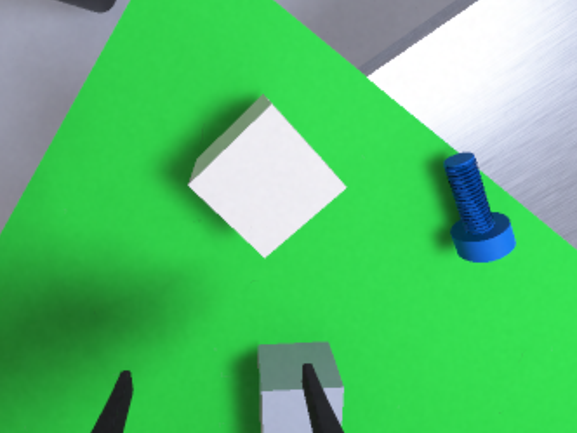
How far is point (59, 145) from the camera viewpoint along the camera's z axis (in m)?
0.219

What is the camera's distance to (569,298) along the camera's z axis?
0.298 metres

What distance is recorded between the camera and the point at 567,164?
0.867 ft

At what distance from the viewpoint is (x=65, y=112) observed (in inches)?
41.53

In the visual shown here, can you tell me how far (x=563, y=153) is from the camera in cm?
26.1

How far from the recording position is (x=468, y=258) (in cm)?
25.1

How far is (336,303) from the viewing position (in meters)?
0.278
